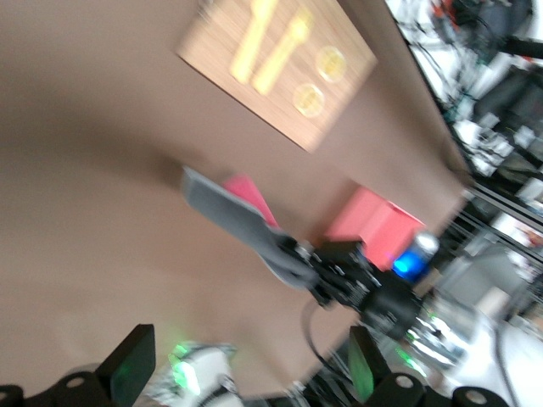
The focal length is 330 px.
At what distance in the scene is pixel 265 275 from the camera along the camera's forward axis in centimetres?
88.8

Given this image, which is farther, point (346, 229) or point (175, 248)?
point (346, 229)

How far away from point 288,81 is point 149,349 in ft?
1.818

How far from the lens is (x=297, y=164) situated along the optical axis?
2.406 ft

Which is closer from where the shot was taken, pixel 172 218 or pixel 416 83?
pixel 172 218

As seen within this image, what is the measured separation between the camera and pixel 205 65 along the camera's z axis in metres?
0.520

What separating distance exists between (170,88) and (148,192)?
0.189 m

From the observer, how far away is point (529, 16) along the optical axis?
0.826 meters

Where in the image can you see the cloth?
(254, 198)

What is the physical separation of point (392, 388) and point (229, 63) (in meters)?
0.535

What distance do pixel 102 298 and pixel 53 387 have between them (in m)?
0.649

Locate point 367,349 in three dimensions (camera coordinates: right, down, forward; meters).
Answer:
(0.036, 0.055, 0.125)

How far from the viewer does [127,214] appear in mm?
598

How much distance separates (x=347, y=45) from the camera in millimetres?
630

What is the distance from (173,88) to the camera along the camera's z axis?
520 millimetres

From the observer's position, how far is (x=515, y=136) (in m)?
1.128

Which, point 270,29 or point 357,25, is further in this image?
point 357,25

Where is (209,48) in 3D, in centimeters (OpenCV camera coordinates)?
(-10.1, -24.7, 50.9)
